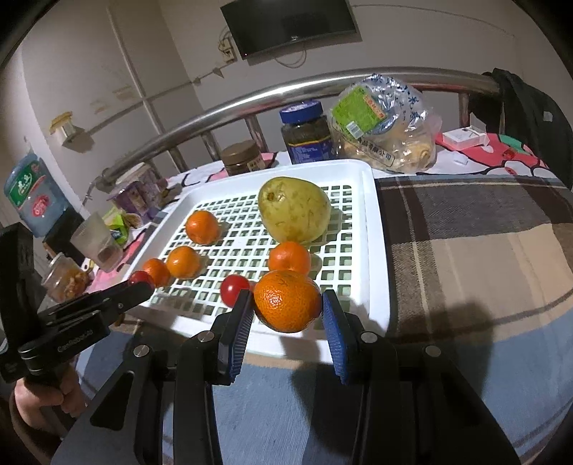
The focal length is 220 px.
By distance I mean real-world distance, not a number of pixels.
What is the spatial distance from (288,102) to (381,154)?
277 millimetres

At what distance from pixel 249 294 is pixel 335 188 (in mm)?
214

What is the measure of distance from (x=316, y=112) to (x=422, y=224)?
0.199 metres

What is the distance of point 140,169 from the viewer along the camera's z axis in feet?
1.434

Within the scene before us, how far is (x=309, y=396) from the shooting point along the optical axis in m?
0.131

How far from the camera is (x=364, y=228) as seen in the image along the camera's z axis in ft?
0.715

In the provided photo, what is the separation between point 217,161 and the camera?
540 millimetres

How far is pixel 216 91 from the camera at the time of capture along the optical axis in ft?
4.363

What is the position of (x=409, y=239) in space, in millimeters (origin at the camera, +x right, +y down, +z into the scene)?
(129, 0, 202)

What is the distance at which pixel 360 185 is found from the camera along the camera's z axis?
0.846ft

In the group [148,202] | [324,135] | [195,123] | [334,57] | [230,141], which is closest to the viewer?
[324,135]

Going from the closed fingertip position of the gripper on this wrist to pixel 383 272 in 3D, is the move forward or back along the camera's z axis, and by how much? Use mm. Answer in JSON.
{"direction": "forward", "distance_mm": 21}

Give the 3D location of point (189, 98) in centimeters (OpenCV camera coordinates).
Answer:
(-71.4, -106.1, 129.9)

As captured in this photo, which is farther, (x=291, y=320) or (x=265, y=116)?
(x=265, y=116)

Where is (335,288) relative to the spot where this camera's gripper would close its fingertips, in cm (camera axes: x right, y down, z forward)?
(4.2, 0.6, 5.2)

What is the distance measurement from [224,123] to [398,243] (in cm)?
50.4

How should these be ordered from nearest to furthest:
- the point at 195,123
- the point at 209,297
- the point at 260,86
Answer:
the point at 209,297 < the point at 195,123 < the point at 260,86

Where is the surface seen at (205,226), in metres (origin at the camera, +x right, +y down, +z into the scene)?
(-0.097, -0.015, 0.257)

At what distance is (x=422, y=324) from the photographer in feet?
0.461

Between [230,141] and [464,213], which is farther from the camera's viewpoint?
[230,141]

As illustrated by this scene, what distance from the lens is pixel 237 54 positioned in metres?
1.097

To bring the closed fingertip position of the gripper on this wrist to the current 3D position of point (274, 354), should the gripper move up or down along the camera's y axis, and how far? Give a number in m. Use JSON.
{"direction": "down", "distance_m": 0.039}

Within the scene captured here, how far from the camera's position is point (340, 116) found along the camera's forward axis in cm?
28.9

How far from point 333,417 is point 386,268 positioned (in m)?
0.118

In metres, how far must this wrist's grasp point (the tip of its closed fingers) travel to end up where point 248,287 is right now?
0.062

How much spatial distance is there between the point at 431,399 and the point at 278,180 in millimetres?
189

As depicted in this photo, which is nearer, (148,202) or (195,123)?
(148,202)
